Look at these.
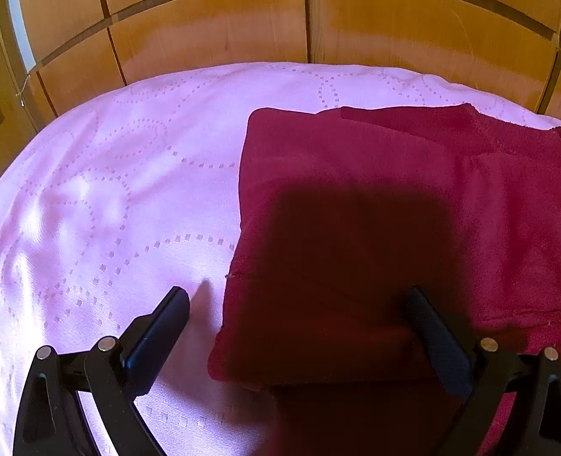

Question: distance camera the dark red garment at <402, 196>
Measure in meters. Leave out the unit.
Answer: 0.130

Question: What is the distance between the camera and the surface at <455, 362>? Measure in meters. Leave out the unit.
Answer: 0.063

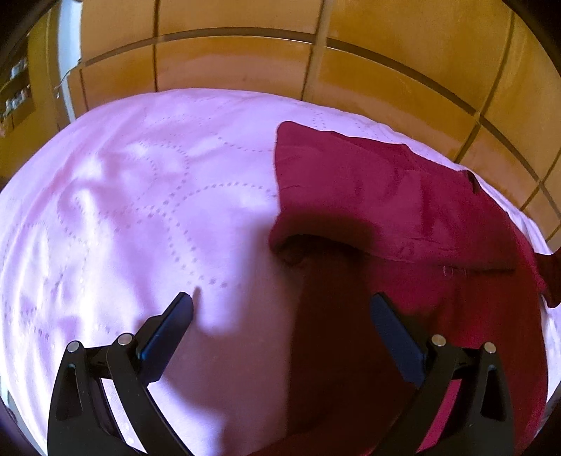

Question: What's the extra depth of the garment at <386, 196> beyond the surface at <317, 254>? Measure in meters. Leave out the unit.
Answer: 0.040

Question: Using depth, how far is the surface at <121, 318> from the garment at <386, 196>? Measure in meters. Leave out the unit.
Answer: 0.241

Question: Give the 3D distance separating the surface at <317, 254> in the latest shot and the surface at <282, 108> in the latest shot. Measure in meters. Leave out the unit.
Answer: 0.270

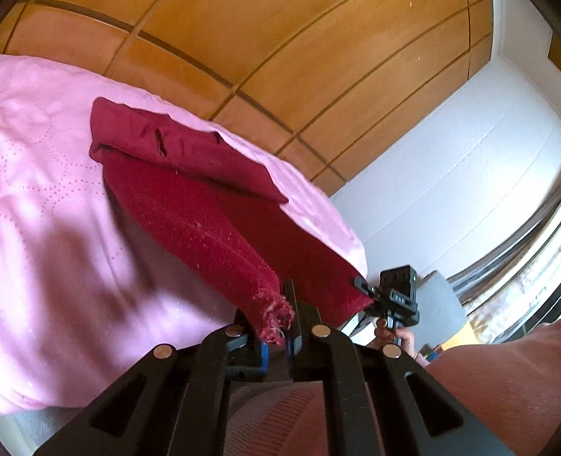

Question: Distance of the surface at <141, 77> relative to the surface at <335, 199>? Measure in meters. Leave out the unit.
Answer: 1.350

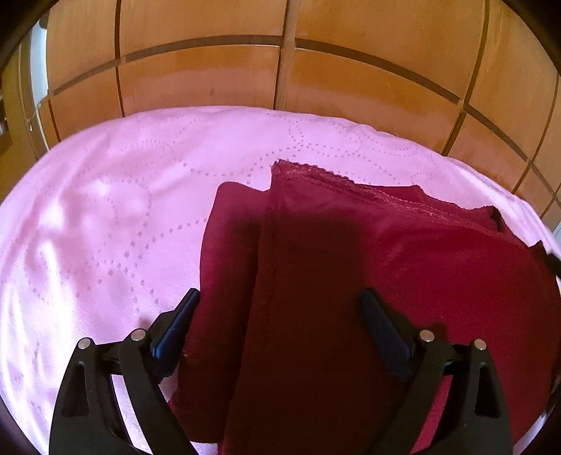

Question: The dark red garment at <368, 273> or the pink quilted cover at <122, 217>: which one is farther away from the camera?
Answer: pink quilted cover

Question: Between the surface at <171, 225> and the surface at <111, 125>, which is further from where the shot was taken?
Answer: surface at <111, 125>

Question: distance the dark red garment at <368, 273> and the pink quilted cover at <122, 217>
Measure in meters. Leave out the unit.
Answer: 0.188

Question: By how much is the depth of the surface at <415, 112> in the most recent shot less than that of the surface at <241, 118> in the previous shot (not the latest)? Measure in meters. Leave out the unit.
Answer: 0.433

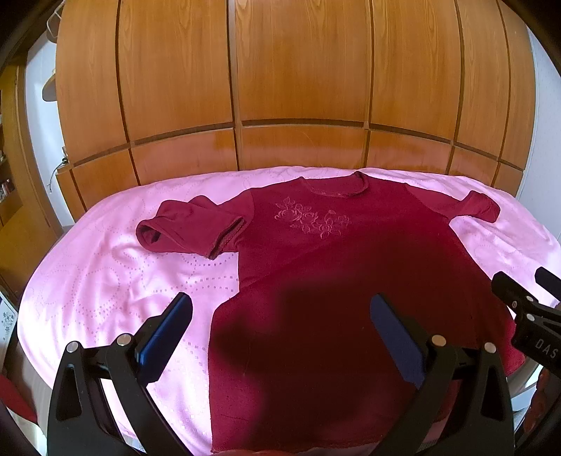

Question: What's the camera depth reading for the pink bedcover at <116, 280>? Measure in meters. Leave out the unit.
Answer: 0.280

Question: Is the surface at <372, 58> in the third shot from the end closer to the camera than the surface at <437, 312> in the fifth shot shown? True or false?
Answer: false

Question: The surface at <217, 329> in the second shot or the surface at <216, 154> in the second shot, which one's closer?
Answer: surface at <217, 329> in the second shot

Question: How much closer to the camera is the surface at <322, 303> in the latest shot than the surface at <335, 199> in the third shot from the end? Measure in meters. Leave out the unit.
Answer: 1.308

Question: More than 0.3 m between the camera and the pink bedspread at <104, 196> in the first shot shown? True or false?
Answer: false

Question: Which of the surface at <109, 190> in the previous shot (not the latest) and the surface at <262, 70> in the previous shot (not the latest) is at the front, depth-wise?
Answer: surface at <109, 190> in the previous shot (not the latest)

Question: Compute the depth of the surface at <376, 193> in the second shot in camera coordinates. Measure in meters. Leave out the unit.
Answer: 0.188

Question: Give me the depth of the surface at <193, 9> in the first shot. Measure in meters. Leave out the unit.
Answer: 0.286

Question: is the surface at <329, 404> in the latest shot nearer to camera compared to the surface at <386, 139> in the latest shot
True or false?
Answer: true

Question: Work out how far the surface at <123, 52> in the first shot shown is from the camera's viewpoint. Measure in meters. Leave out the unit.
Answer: 0.353

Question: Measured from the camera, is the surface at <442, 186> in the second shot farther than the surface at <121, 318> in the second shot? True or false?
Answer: true

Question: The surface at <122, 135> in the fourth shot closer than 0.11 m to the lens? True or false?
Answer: false

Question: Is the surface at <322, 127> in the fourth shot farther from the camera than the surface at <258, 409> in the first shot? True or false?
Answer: true

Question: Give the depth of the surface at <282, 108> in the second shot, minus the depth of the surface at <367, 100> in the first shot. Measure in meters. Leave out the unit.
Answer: 0.088

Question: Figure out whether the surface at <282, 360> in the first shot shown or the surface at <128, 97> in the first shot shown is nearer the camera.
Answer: surface at <282, 360> in the first shot shown

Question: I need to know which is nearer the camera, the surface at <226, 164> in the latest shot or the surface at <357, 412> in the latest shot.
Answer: surface at <357, 412> in the latest shot

